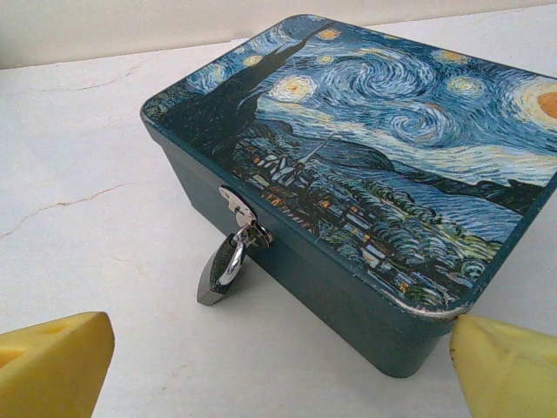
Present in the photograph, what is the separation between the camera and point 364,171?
0.124m

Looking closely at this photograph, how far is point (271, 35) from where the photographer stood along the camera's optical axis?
0.204 meters

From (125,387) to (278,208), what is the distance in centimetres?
11.9

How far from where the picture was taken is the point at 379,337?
124 millimetres

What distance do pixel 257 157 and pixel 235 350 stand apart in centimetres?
9.4

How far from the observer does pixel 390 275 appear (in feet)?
0.321

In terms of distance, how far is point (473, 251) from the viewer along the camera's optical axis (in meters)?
0.098

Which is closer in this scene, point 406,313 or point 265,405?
point 406,313

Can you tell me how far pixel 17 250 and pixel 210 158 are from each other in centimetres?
17.6

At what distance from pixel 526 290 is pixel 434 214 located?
9.7 centimetres

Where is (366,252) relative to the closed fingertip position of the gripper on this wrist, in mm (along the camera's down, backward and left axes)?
(-21, -10, -26)

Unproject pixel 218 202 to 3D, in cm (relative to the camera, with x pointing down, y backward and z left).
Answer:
(-0.3, -17.1, 2.9)

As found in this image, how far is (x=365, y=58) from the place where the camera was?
172mm

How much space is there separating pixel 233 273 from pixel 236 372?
48 mm

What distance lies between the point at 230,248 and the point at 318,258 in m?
0.053

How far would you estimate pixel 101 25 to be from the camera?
0.406 m

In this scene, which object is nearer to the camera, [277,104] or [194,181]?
[277,104]

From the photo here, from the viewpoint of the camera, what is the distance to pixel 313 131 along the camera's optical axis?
14.2 cm

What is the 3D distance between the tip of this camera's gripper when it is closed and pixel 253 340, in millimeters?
80

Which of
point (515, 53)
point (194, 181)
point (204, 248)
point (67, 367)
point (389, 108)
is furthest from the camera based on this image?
point (515, 53)

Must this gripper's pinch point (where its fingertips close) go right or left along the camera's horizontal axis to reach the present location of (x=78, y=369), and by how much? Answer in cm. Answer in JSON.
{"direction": "left", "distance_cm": 4.9}

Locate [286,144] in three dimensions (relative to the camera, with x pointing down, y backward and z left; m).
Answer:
(-0.026, -0.140, -0.005)

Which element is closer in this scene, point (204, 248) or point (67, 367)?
point (67, 367)

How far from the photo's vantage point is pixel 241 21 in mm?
396

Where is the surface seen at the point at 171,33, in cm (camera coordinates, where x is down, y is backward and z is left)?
(-21.1, -41.1, 12.7)

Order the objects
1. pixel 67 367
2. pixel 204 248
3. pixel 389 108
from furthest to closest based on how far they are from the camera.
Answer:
1. pixel 204 248
2. pixel 389 108
3. pixel 67 367

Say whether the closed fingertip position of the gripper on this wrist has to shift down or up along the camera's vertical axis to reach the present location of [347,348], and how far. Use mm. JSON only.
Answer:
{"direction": "down", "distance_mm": 31}
